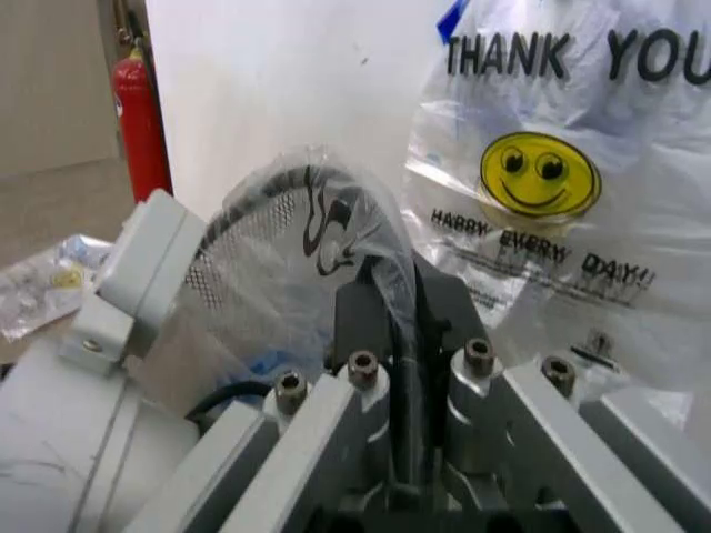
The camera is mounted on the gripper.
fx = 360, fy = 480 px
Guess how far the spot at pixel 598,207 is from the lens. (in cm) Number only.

33.0

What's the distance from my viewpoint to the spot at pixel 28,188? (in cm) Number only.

162.3

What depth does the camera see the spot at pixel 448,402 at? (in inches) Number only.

3.7

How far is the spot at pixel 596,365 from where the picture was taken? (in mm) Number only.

362

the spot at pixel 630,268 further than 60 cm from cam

Nope

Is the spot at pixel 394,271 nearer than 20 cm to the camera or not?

Yep

